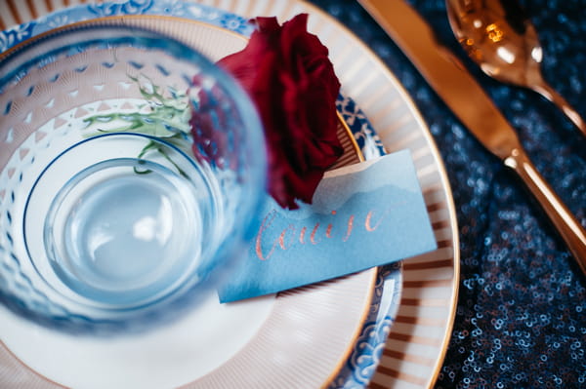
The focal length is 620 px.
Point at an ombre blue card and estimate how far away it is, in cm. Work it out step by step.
Pixel: (337, 230)
Edges: (220, 291), (419, 189)
Apparent size = sqrt((419 - 220)^2 + (291 - 189)^2) = 224 px
Actual size ≈ 9.2 cm
Distance from the camera = focal length * actual size / apparent size = 620 * 9.2 / 224 = 25.5 cm
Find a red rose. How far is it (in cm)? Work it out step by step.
Pixel: (290, 103)
Edges: (274, 18), (308, 201)
Apparent size = sqrt((308 - 274)^2 + (201 - 18)^2) = 186 px
Actual size ≈ 6.7 cm
Distance from the camera = focal length * actual size / apparent size = 620 * 6.7 / 186 = 22.3 cm
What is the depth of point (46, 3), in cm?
26.7
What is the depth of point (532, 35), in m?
0.32
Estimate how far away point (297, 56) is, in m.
0.22
